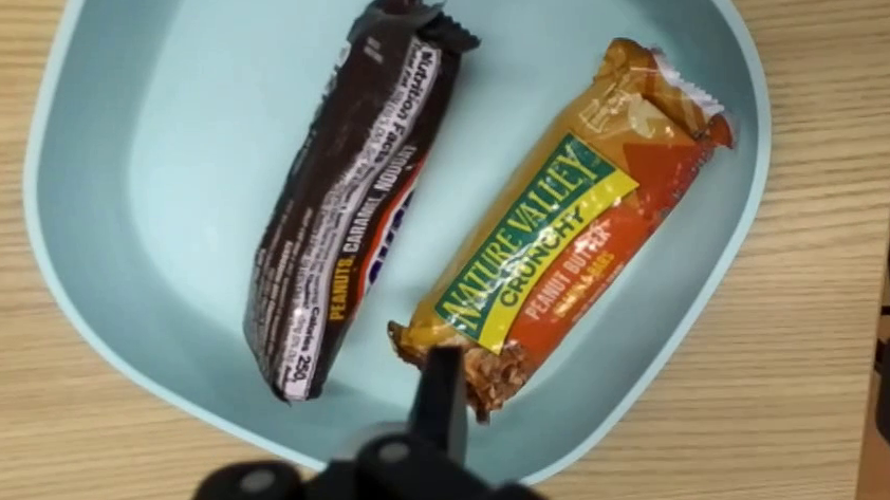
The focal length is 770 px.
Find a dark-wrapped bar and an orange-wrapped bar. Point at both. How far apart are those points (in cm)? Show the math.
Dark-wrapped bar: at (357, 199), depth ≈ 21.4 cm
Orange-wrapped bar: at (563, 221), depth ≈ 21.9 cm
Difference in the image plane ≈ 5.7 cm
Depth difference = 21.9 − 21.4 = 0.5 cm
Total distance = √(difference in the image plane² + depth difference²) = √(5.7² + 0.5²) = 5.7 cm
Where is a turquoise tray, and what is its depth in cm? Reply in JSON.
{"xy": [195, 146], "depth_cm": 23.6}
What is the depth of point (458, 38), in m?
0.203
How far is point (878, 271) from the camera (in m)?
0.258
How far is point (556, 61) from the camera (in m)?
0.230
